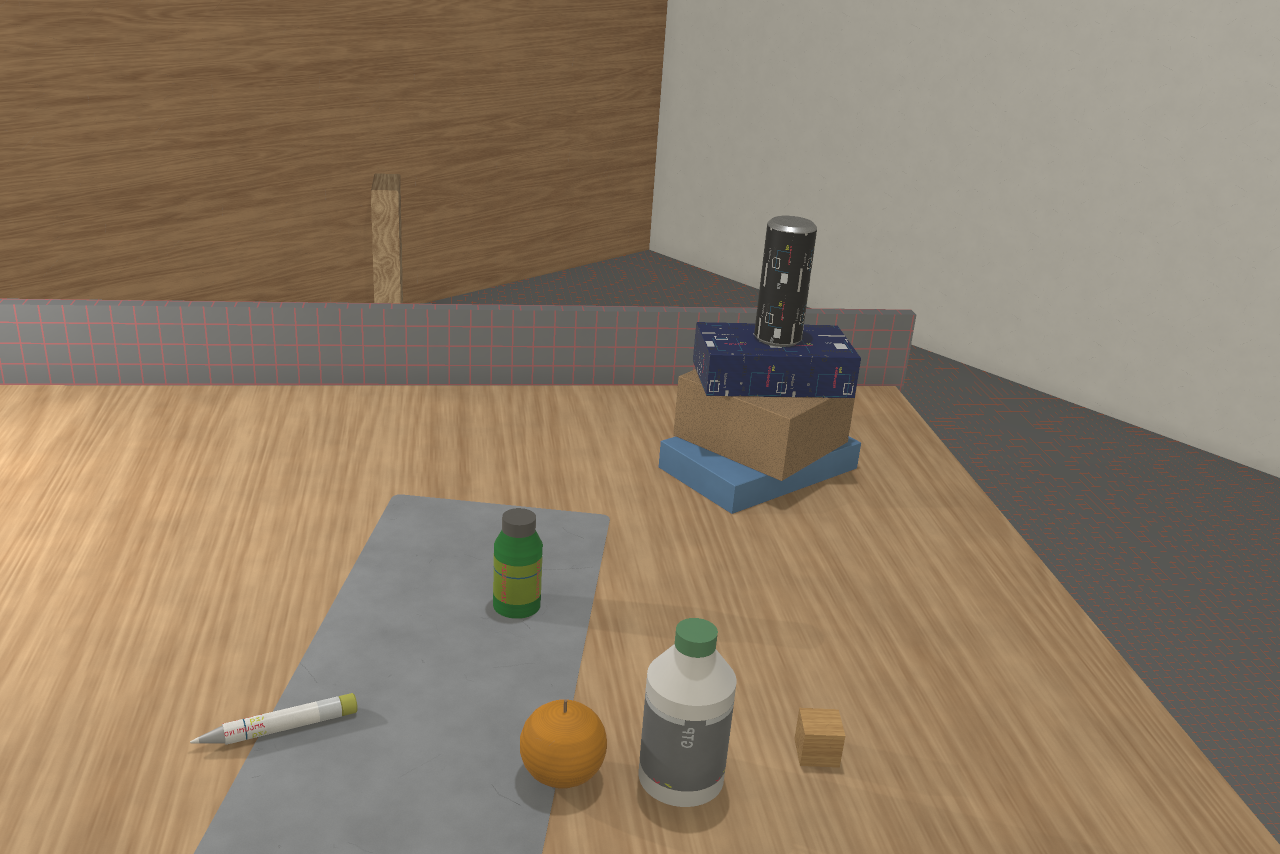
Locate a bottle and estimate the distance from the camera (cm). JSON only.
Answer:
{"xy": [687, 718], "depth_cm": 83.2}

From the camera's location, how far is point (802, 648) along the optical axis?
1.054 m

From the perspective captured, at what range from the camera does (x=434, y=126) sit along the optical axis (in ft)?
12.961

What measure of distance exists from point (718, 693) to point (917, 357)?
335.9 centimetres

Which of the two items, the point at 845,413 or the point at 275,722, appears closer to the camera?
the point at 275,722

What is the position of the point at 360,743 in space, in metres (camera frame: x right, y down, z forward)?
(-0.215, 0.244, 0.904)

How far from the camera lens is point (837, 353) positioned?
127.5 centimetres

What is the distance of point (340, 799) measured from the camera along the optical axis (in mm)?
850

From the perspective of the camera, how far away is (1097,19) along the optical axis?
340.0 cm

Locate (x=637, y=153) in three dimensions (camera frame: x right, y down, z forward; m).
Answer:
(-0.010, -1.095, 4.692)

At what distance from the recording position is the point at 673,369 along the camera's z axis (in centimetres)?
155.3

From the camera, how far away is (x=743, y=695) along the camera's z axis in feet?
3.245

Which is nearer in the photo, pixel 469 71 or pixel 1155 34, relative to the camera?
pixel 1155 34

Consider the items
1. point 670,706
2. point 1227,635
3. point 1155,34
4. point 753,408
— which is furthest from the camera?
point 1155,34

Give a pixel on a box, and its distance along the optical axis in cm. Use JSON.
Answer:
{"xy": [762, 427], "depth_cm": 125.9}

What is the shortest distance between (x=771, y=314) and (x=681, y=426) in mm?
169

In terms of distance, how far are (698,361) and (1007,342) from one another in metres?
2.819

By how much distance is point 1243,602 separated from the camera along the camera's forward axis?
2766 mm

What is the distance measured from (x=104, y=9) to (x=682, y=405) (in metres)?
2.518
